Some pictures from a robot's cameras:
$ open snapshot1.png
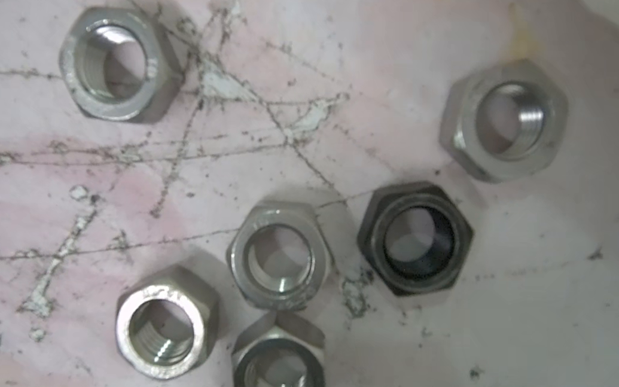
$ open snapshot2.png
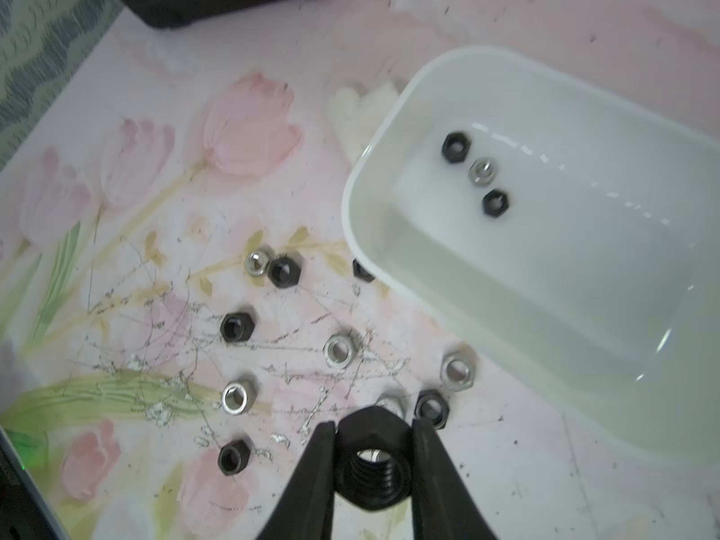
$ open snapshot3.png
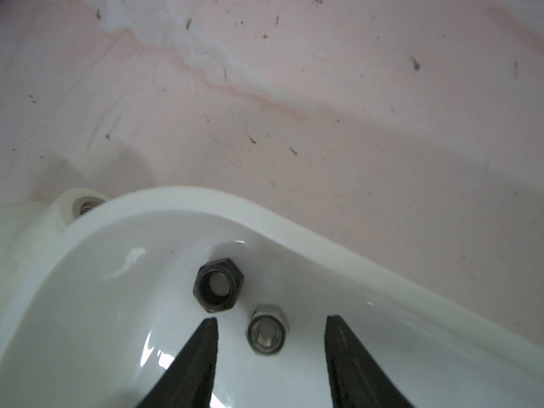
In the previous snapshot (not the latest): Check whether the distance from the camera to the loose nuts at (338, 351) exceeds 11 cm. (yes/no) Yes
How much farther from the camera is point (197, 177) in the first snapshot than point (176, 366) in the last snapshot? 3.6 cm
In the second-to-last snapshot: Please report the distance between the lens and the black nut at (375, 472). 9.2 cm
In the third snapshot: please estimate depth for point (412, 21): 12.1 cm
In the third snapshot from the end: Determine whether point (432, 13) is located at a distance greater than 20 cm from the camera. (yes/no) No
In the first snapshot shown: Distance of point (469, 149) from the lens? 9.2 cm
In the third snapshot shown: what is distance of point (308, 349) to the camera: 11.2 cm
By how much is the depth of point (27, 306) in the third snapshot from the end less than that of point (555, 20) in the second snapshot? 15.3 cm
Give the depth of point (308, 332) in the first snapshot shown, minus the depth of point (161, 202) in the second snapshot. -21.2 cm
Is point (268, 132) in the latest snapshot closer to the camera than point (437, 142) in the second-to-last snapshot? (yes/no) Yes
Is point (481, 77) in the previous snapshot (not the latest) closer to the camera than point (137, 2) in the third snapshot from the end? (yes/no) No
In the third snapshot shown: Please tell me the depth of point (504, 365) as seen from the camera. 10.6 cm
